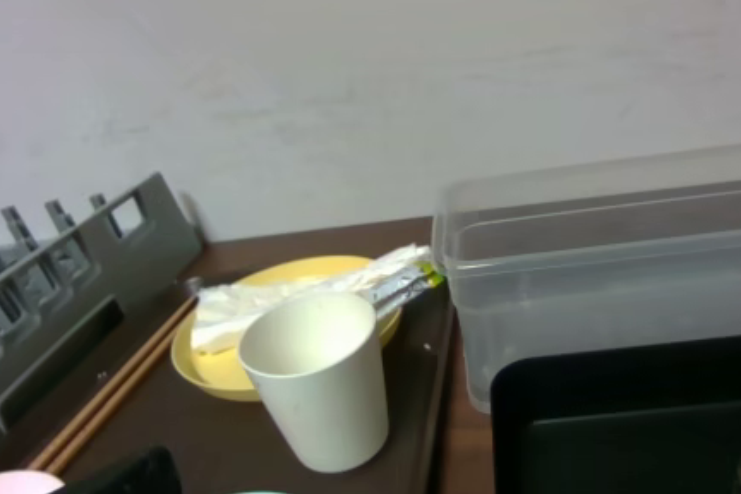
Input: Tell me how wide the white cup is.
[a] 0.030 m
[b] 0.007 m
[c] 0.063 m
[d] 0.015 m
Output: [c] 0.063 m
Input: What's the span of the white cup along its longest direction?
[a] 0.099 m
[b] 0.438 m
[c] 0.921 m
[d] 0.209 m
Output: [a] 0.099 m
